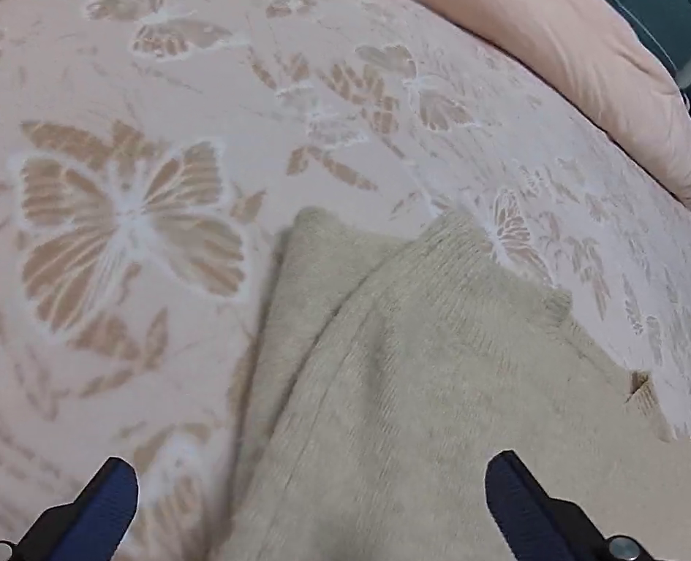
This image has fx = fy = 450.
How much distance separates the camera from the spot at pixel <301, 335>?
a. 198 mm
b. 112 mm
a

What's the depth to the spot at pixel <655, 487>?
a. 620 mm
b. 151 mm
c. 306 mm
c

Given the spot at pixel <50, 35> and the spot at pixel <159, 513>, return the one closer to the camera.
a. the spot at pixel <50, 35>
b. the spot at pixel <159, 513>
b

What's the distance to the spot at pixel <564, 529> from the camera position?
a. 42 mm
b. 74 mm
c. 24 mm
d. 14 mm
b

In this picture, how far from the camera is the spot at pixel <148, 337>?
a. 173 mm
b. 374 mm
a

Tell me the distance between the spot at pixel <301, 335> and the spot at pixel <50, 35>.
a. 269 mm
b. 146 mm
a

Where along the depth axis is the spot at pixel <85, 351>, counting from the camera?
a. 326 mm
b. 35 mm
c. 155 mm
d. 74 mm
c

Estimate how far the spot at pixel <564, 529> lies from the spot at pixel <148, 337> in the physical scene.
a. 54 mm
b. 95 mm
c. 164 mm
c

